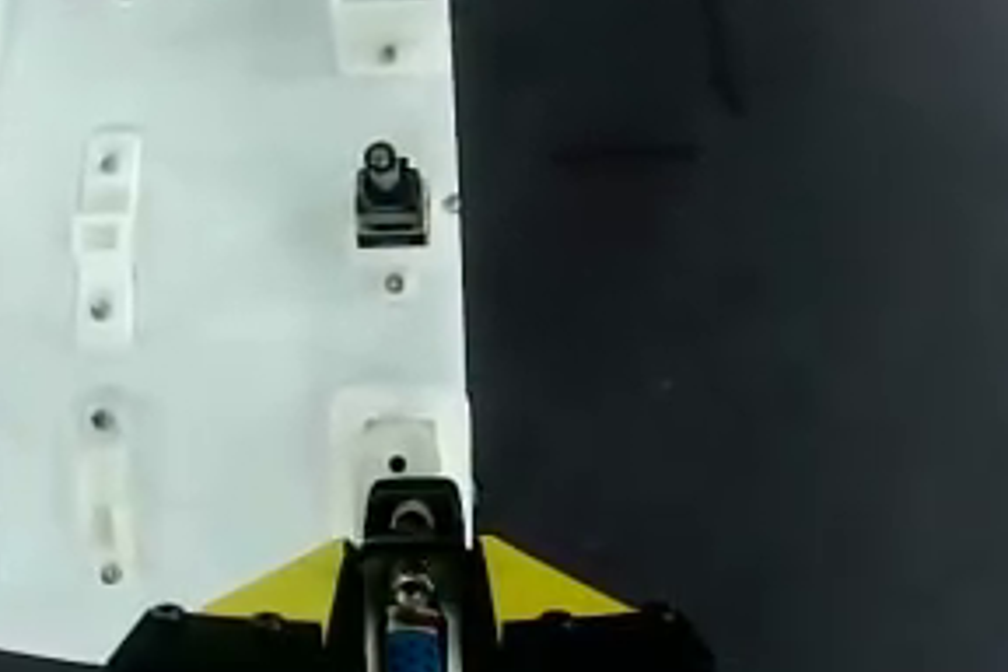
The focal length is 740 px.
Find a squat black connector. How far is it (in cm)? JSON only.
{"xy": [390, 190], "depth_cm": 16.6}
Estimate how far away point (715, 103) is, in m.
0.207
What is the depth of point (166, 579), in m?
0.174
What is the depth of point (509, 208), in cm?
20.0
